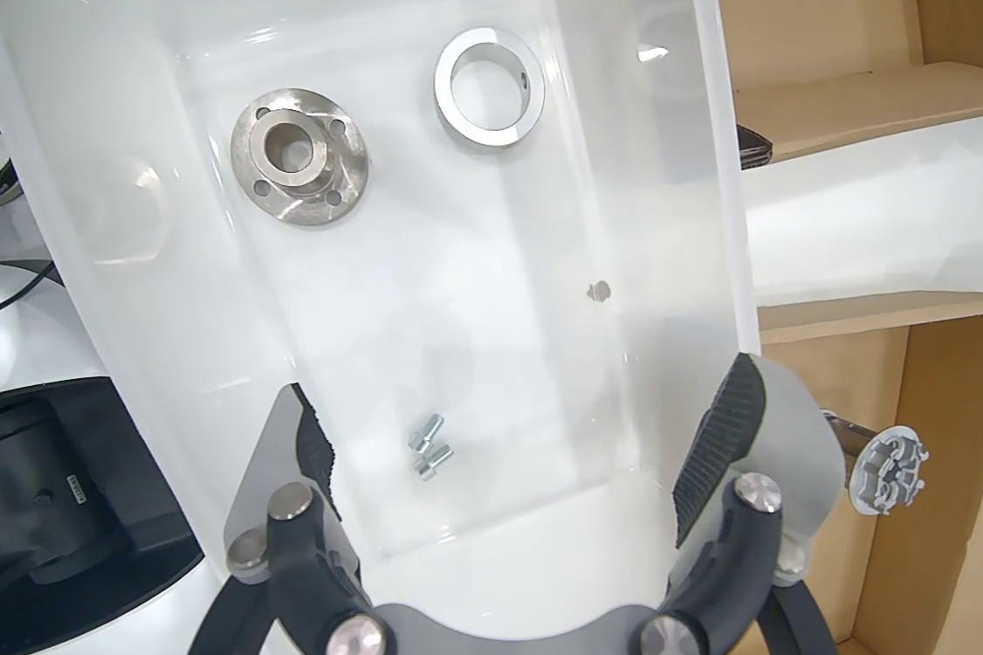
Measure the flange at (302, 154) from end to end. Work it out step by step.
True size ≈ 5.9 cm
Opposite edges: (254, 203), (345, 112)
Size in the image = √((345 - 254)² + (203 - 112)²) = 129 px
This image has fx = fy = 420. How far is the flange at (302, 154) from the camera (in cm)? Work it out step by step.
Distance from the camera = focal length × true size / size in the image = 420 × 5.9 / 129 = 19.2 cm
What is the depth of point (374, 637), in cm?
5.6
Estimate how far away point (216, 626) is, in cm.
7.2
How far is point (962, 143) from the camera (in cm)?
27.2
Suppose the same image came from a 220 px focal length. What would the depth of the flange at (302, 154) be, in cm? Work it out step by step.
Distance from the camera = focal length × true size / size in the image = 220 × 5.9 / 129 = 10.1 cm
